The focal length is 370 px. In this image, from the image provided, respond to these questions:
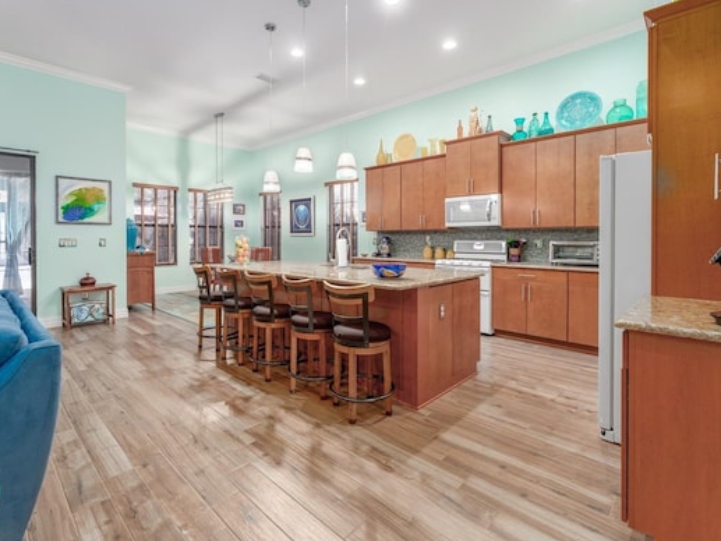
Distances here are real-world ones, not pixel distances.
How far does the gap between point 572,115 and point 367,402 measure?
162 inches

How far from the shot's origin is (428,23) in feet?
12.7

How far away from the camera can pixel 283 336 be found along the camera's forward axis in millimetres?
3552

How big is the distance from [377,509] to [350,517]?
13 centimetres

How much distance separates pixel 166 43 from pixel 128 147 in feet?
12.7

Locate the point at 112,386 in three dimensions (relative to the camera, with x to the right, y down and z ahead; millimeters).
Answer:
(-2102, 981, 3071)

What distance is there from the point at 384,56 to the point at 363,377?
392 cm

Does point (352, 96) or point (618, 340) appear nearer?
point (618, 340)

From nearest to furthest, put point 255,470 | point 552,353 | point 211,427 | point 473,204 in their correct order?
point 255,470 < point 211,427 < point 552,353 < point 473,204

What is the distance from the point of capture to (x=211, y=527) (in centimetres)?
160

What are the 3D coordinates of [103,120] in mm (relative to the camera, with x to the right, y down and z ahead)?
(-3808, -2224, 5287)

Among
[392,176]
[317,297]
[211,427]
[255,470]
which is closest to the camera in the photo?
[255,470]

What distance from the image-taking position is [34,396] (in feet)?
4.28

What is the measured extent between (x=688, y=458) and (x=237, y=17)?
15.5 ft

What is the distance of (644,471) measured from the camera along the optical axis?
1388 millimetres

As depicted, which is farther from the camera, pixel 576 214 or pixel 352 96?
pixel 352 96

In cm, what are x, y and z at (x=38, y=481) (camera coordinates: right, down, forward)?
(-122, 80, 137)

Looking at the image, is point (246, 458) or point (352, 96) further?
point (352, 96)

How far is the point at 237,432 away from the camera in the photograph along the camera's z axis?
2372 mm

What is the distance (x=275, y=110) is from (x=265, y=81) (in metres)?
1.23

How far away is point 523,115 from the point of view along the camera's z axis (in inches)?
188

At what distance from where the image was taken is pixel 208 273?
387 centimetres

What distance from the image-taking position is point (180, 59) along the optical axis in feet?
15.1
